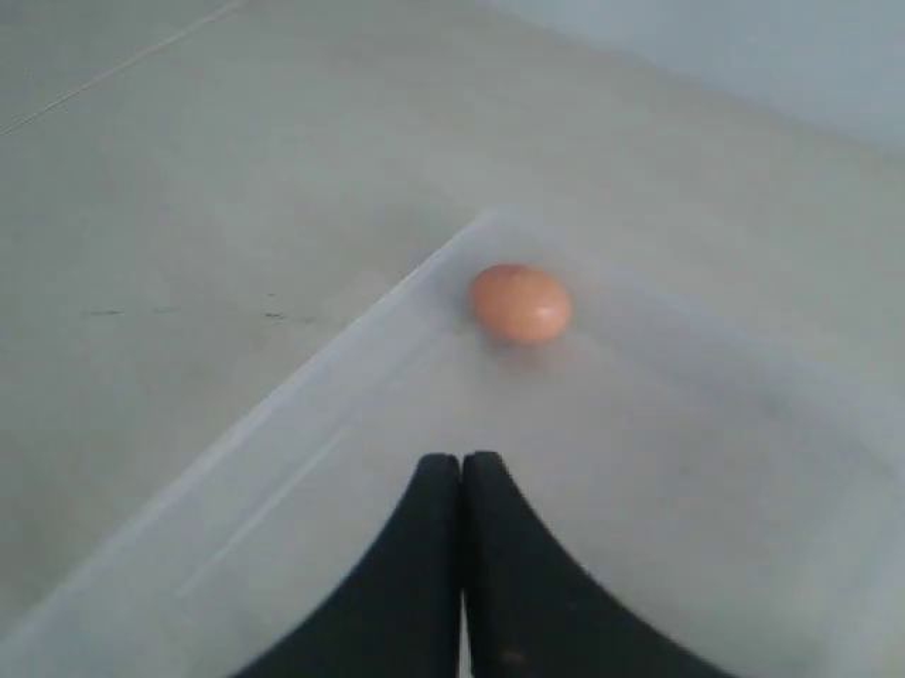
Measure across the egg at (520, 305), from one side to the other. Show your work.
Actual size ≈ 4.4 cm
Edge pixels: (520, 264), (520, 345)
Size in the image = 345 - 264 = 81 px
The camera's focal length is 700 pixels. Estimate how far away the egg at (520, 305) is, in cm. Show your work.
Distance = focal length · actual size / size in the image = 700 · 4.4 / 81 = 38.0 cm
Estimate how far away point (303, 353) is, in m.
0.42
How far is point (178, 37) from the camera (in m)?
0.67
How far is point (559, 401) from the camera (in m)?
0.37
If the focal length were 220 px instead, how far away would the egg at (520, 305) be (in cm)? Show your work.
Distance = focal length · actual size / size in the image = 220 · 4.4 / 81 = 12.0 cm
